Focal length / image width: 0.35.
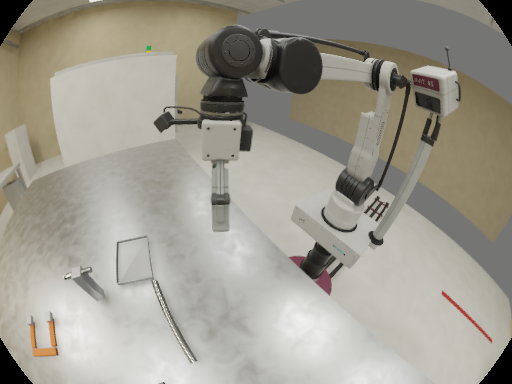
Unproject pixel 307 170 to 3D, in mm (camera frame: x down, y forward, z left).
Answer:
(-415, 3308, -993)

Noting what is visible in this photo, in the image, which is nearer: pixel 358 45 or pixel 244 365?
pixel 244 365

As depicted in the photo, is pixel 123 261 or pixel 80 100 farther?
pixel 80 100

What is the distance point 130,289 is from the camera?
0.381 metres

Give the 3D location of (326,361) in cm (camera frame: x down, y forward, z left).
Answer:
(44.1, 28.4, -18.4)

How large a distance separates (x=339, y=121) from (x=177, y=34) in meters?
6.562

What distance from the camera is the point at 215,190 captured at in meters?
0.242

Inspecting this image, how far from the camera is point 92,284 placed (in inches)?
11.32

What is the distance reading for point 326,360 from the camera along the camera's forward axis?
0.287 m

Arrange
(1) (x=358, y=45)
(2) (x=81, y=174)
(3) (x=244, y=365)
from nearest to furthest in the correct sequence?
(3) (x=244, y=365), (2) (x=81, y=174), (1) (x=358, y=45)

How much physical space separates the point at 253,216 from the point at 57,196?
1896mm

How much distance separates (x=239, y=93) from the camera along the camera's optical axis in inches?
8.04

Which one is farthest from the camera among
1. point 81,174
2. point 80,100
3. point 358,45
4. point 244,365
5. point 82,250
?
point 358,45

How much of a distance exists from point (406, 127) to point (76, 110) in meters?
8.088

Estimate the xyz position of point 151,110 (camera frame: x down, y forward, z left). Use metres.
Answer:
(-1.237, 2.174, 1.587)

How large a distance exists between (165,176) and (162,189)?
133mm

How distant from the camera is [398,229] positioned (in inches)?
82.83

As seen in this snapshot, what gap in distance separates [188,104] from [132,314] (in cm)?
589.6

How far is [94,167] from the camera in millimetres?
898

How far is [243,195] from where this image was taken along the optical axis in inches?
93.29

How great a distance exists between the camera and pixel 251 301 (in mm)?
436

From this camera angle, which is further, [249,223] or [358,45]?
[358,45]

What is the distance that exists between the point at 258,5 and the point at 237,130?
6219 millimetres
